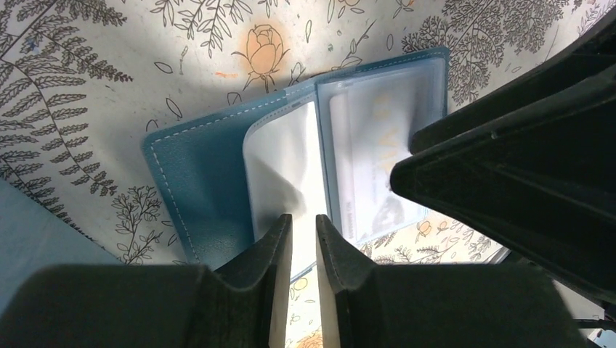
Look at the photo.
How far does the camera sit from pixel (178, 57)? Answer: Estimated at 11.6 cm.
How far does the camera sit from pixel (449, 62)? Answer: Estimated at 17.6 cm.
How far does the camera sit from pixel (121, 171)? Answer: Estimated at 12.2 cm.
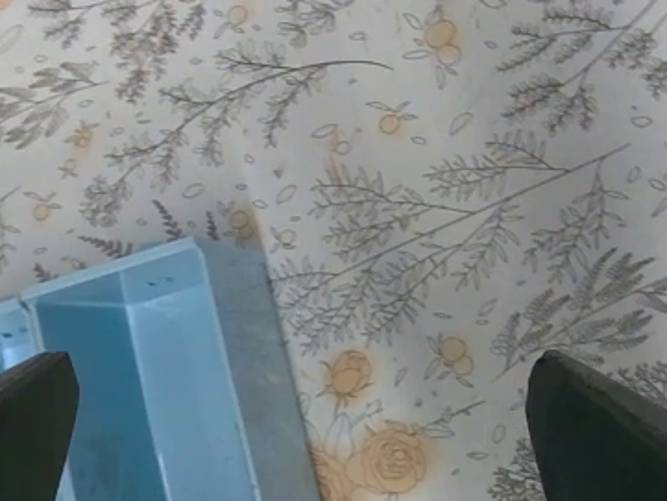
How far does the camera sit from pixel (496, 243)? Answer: Estimated at 32.4 cm.
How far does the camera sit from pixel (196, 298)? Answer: Estimated at 35.9 cm.
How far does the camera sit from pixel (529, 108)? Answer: Estimated at 32.5 cm.
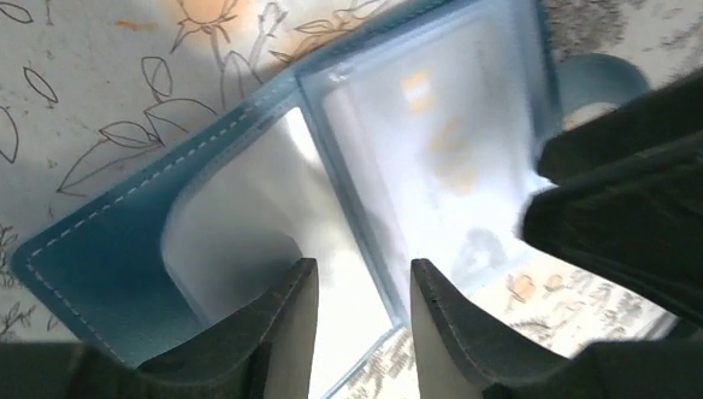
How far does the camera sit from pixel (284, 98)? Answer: Estimated at 13.8 cm.
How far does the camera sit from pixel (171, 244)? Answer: Estimated at 13.9 cm.
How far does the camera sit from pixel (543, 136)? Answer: Estimated at 17.8 cm.
